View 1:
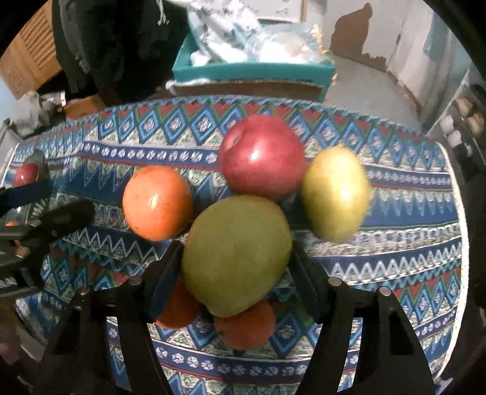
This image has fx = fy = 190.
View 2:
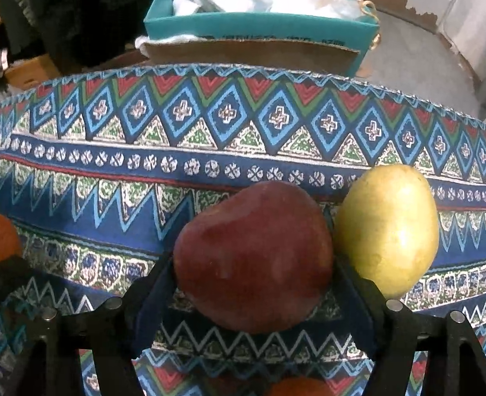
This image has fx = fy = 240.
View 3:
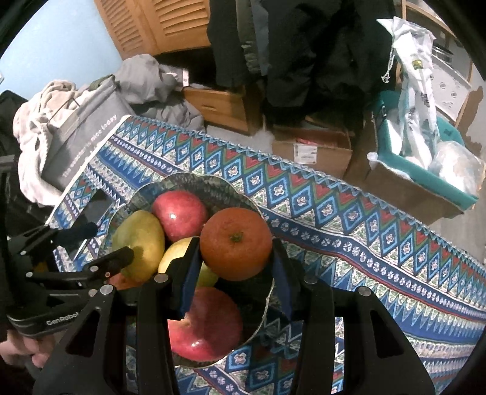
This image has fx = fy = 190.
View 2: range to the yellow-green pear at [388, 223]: 3.7 in
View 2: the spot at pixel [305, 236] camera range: 3.6 in
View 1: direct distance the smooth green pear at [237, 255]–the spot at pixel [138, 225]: 3.4 in
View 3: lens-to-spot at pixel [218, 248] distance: 3.8 in
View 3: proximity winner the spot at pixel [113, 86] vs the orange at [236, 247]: the orange at [236, 247]
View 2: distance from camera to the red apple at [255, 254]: 3.3 in
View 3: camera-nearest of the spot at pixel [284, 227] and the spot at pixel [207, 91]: the spot at pixel [284, 227]
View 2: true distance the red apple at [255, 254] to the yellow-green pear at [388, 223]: 2.4 in
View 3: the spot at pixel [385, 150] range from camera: 10.9 in
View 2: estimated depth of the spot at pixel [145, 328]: 2.9 in
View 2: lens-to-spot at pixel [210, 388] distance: 4.6 in
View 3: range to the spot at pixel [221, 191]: 9.0 in
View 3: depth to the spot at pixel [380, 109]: 12.2 in
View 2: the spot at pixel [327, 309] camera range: 5.3 in
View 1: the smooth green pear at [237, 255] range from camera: 3.5 in
